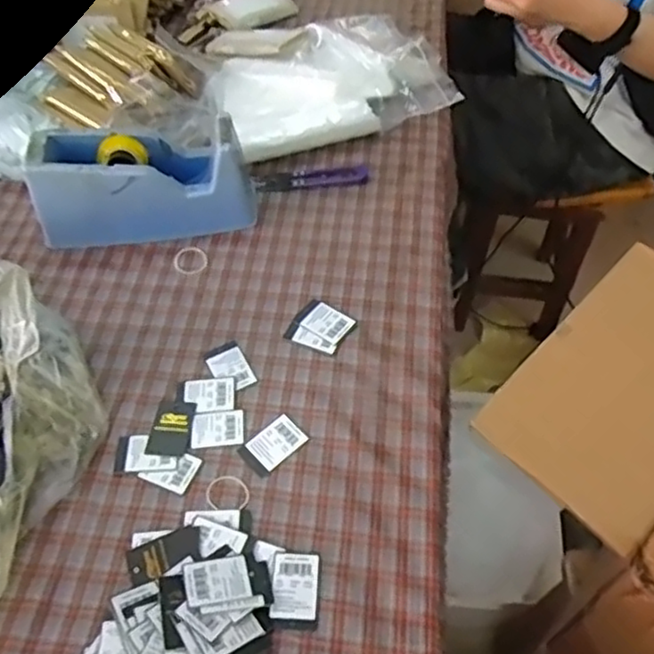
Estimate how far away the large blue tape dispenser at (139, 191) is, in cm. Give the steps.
Edge pixels: (29, 194), (248, 172)
Real size ≈ 21.4 cm
Size in pixels = sqrt((248 - 29)^2 + (194 - 172)^2) = 220 px
Focal length ≈ 670 px
Depth = focal length * real size / size in pixels = 670 * 21.4 / 220 = 65.2 cm
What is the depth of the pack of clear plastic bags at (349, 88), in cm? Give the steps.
Edge pixels: (222, 107), (438, 54)
Real size ≈ 25.9 cm
Size in pixels = sqrt((438 - 222)^2 + (107 - 54)^2) = 222 px
Depth = focal length * real size / size in pixels = 670 * 25.9 / 222 = 78.2 cm
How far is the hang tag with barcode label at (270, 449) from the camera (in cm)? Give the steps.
Edge pixels: (249, 465), (297, 425)
Real size ≈ 4.8 cm
Size in pixels = sqrt((297 - 249)^2 + (465 - 425)^2) = 62 px
Depth = focal length * real size / size in pixels = 670 * 4.8 / 62 = 51.9 cm
